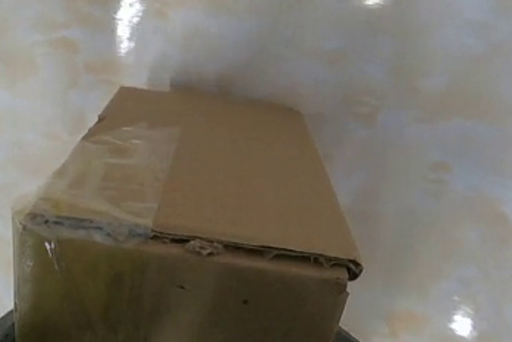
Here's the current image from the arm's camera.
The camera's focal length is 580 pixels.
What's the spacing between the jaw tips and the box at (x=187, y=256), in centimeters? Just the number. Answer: 5.2
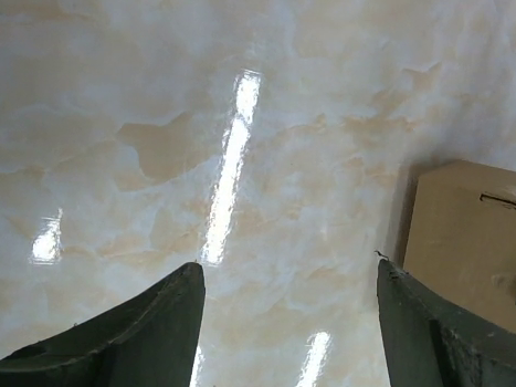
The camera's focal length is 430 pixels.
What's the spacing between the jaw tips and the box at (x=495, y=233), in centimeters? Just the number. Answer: 13.3
